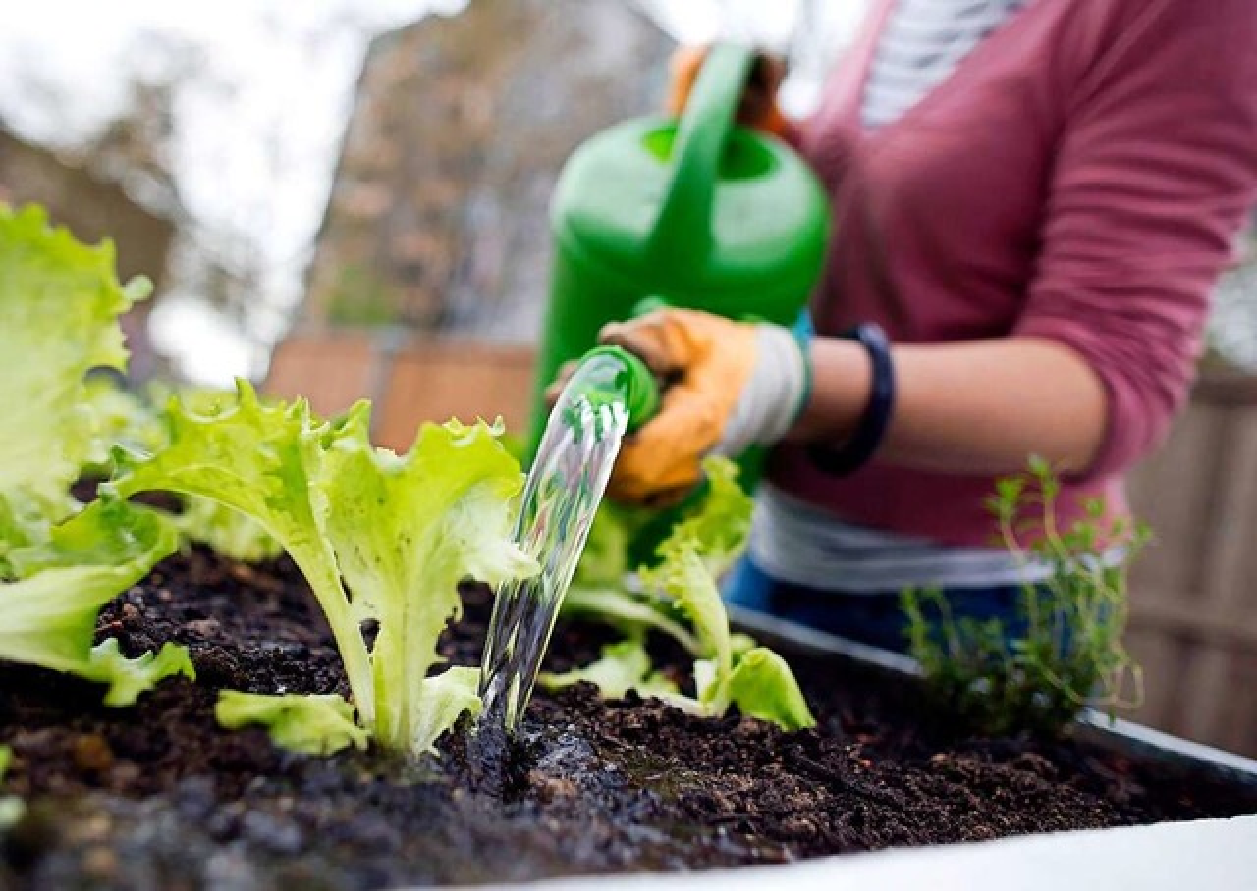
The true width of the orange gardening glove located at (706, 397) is eleven centimetres.
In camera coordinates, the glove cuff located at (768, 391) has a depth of ninety-nine centimetres.
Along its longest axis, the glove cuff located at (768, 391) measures eight centimetres.
